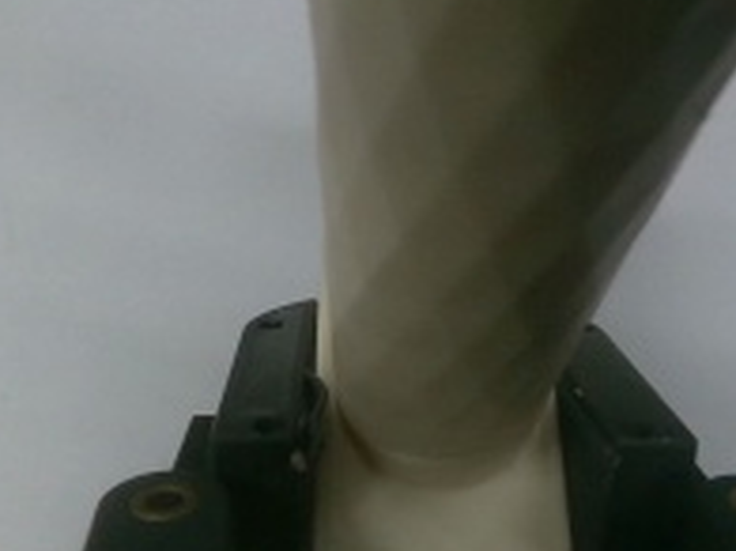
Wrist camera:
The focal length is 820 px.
(1) I need to know which of the surface at [654, 318] and the surface at [220, 466] is farther from the camera.
Solution: The surface at [654, 318].
(2) I'm wondering how far the surface at [496, 439] is from the surface at [220, 466]. Use inches.
Solution: 1.1 inches.
(3) Is it the surface at [496, 439] or the surface at [194, 43] that's closer to the camera?
Solution: The surface at [496, 439].
(4) Range to the surface at [288, 100]? Use inches.
Solution: 9.2 inches.
(5) Is the camera more than 7 inches away from the surface at [628, 518]? (Y/N)
Solution: N.
(6) What's the distance from my viewpoint to the surface at [32, 296]? Use inches.
Solution: 7.9 inches.
